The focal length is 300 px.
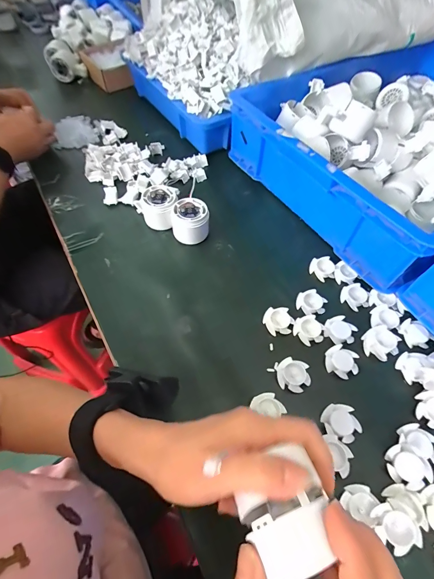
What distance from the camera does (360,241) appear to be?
17.00 inches

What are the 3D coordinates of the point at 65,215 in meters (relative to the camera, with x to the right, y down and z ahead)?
(-0.259, -0.126, 0.512)

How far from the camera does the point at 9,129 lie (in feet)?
1.695

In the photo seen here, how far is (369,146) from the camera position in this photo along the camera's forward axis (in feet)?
1.582

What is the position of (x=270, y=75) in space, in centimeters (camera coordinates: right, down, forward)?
(9.7, -39.0, 54.5)

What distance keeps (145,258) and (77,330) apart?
55.0cm

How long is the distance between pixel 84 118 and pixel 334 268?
611mm

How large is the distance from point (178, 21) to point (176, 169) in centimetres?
29.9

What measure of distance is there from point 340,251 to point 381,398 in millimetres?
216

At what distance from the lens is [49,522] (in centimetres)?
20.6

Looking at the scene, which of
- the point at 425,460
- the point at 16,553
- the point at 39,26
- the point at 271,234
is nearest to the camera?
the point at 16,553

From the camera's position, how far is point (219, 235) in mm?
491

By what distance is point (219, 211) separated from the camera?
52.7 centimetres

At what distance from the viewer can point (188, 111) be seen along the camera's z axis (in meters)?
0.566

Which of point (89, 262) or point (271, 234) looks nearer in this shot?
point (89, 262)

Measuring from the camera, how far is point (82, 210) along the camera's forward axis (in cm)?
52.2

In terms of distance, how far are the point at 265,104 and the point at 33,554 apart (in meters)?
0.653

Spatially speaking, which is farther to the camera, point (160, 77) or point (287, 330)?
point (160, 77)

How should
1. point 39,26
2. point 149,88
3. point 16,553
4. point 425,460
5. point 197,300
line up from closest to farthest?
point 16,553 → point 425,460 → point 197,300 → point 149,88 → point 39,26

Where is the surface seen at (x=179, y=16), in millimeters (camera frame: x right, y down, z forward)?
(-73, -535, 587)

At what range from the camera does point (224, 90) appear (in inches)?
21.84

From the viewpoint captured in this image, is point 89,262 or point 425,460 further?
point 89,262

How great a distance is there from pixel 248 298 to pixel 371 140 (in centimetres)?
32.7
